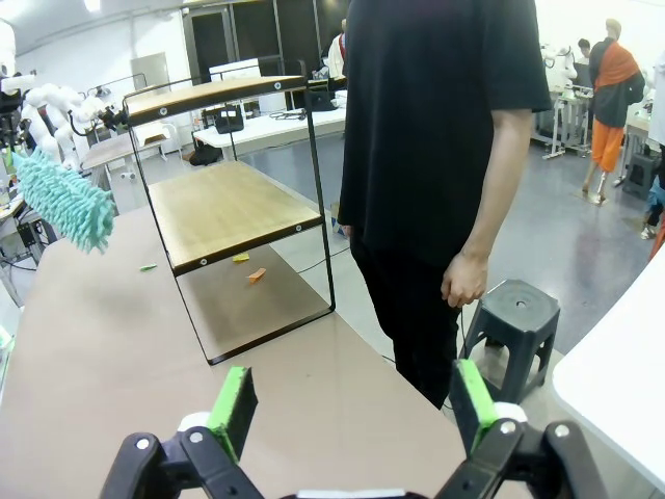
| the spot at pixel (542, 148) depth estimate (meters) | 3.831 |
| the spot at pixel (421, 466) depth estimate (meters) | 0.340 |
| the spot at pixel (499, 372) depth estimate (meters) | 1.274 |
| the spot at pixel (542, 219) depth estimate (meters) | 2.369 |
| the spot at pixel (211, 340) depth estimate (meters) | 0.539 |
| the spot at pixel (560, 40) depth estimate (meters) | 3.460 |
